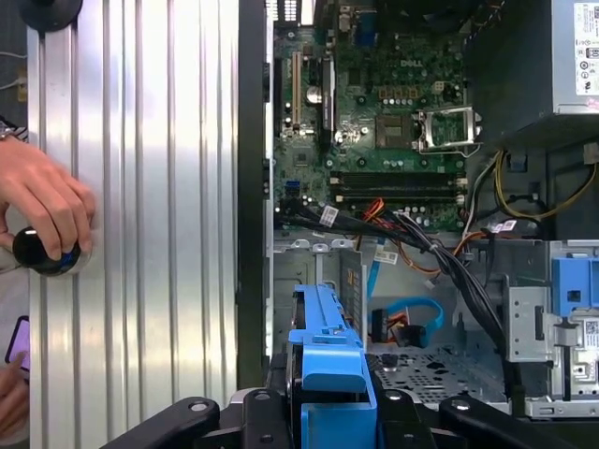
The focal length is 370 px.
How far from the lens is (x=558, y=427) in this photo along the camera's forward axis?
0.293 meters

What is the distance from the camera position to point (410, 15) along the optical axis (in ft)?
1.304

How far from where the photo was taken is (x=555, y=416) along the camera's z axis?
0.969 ft

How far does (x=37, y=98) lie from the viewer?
1.496 ft

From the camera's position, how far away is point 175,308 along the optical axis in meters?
0.457

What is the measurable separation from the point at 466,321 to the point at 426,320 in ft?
0.214

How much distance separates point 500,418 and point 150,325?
0.430 m

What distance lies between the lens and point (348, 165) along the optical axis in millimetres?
443

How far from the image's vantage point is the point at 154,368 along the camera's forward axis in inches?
17.87

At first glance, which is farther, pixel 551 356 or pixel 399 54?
pixel 399 54

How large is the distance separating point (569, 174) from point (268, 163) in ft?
1.183

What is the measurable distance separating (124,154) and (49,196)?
10.1 cm

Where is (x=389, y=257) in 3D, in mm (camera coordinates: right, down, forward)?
(99, 31, 399)

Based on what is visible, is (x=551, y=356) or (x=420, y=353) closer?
(x=551, y=356)

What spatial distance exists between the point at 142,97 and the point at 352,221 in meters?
0.304

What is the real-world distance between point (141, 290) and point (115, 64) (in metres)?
0.283

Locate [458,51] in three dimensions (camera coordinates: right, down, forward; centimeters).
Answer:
(19.6, -21.6, 44.9)

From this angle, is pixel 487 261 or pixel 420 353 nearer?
pixel 487 261

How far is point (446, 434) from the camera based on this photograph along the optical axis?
105 millimetres

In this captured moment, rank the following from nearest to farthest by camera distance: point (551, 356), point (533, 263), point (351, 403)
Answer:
point (351, 403)
point (551, 356)
point (533, 263)

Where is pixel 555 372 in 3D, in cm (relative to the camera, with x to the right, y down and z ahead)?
(21.1, 11.8, 30.0)

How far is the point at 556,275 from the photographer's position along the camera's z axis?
293 millimetres

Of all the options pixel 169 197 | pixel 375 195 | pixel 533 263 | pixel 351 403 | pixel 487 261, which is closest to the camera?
pixel 351 403
